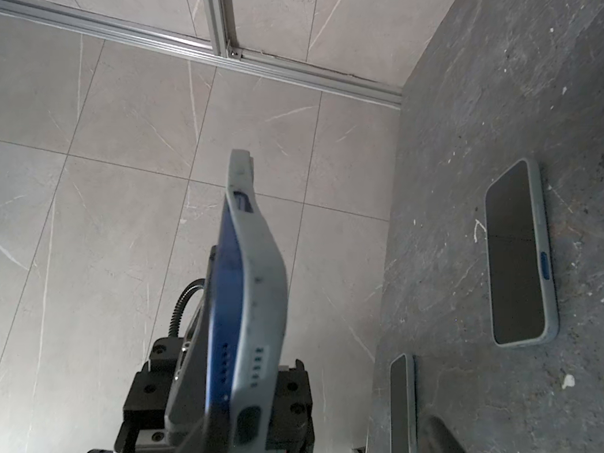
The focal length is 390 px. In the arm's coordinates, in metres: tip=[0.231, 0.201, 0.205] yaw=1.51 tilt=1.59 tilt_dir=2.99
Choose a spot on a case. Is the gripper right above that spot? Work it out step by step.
Case: at (267, 284)
Spot straight below the gripper: (318, 432)
Gap right in the picture ≈ 0.031 m (measured parallel to the ground, though from here the point appears left of the landing spot)
Gap up in the picture ≈ 0.008 m
Picture right, in the arm's axes = (cos(yaw), sin(yaw)) = (cos(1.51), sin(1.51)) = (0.061, 0.998)
Picture up, in the arm's axes = (-sin(yaw), cos(yaw)) = (-0.998, 0.061)
Move = gap right · picture right + gap up · picture up = 0.031 · (0.061, 0.998) + 0.008 · (-0.998, 0.061) = (-0.006, 0.031) m
Target = tip + move = (0.231, 0.201) + (-0.006, 0.031) = (0.225, 0.232) m
Length of the move = √((-0.006)² + 0.031²) = 0.032 m
Lined up (within 0.02 m)? 0.032 ≥ 0.02, so no
